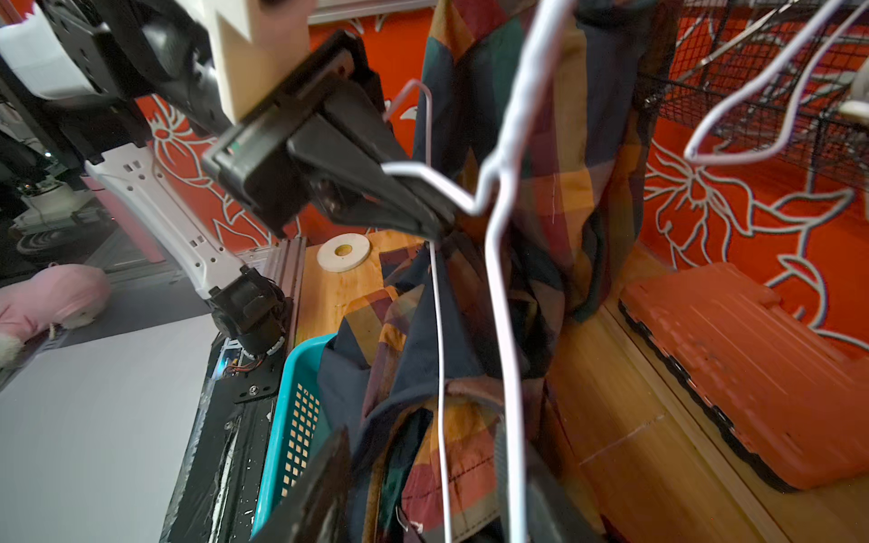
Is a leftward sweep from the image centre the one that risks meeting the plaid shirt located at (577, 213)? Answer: No.
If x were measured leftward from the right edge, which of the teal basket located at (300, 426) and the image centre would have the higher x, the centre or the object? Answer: The object.
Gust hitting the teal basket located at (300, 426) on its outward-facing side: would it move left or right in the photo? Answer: Right.
